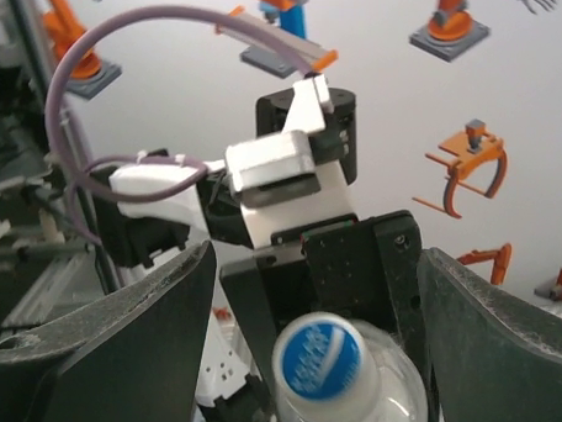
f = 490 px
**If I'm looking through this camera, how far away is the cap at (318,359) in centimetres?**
14.8

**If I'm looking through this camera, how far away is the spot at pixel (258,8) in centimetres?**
71.7

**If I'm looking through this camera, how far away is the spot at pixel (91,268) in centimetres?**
122.2

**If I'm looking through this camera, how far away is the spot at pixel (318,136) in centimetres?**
23.5

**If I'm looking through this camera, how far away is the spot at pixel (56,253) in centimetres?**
129.3

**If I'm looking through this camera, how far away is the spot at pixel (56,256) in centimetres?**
129.3

